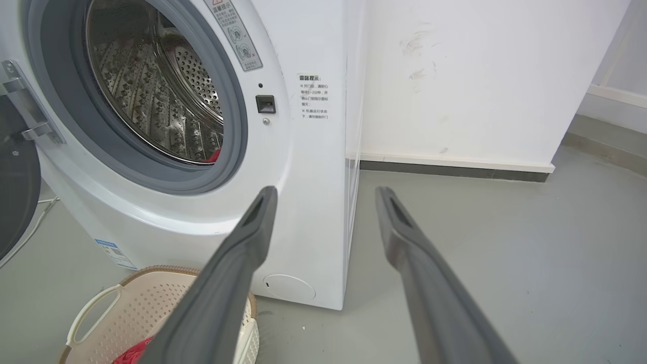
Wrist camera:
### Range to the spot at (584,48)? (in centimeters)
65.4

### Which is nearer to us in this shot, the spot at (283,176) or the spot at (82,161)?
spot at (283,176)

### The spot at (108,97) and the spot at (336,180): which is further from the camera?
spot at (108,97)

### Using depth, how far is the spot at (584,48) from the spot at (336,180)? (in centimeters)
87.0

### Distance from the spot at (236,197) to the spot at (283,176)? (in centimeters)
12.0

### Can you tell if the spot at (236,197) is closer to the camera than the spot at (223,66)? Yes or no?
no

